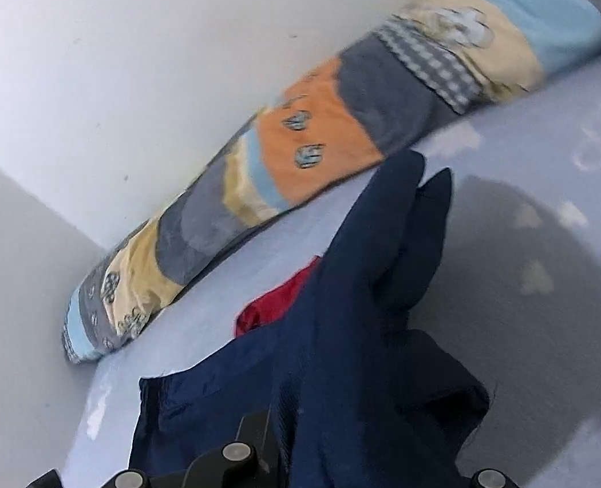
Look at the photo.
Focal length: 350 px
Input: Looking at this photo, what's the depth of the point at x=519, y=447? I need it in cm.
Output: 16.3 cm
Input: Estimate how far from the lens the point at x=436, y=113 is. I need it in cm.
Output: 43.8 cm
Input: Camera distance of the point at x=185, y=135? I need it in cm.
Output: 104.6 cm
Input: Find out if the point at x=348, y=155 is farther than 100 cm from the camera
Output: nope
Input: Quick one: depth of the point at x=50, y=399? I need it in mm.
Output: 797 mm
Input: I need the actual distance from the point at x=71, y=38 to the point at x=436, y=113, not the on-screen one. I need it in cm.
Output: 108.0 cm
